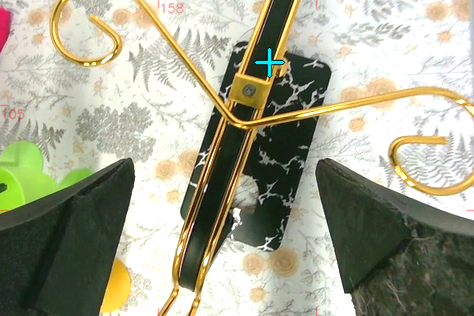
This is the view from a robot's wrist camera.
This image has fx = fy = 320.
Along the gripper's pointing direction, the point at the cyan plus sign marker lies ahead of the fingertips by 5.8 centimetres.
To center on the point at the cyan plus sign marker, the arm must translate right.
